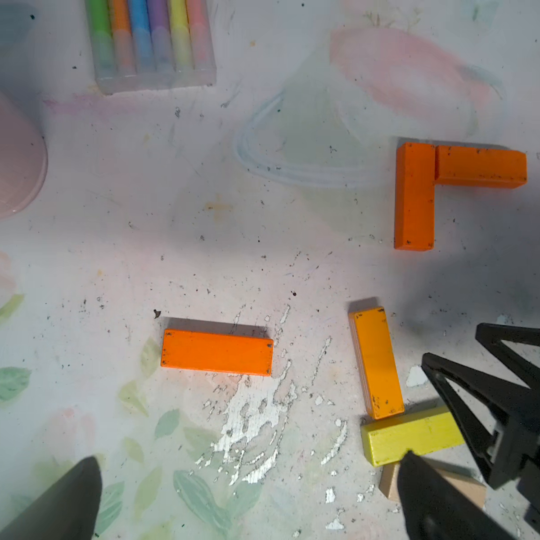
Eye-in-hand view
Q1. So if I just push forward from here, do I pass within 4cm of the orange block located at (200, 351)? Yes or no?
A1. No

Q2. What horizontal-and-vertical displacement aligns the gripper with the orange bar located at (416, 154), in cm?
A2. right 15.0; up 6.6

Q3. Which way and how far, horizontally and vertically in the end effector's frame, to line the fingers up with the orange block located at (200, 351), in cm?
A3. left 3.9; down 6.4

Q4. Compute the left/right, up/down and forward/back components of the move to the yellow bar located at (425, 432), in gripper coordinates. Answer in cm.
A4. right 15.2; down 13.3; forward 11.9

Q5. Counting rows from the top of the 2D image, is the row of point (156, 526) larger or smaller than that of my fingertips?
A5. Larger

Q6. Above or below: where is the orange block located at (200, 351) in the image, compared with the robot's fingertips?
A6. Above

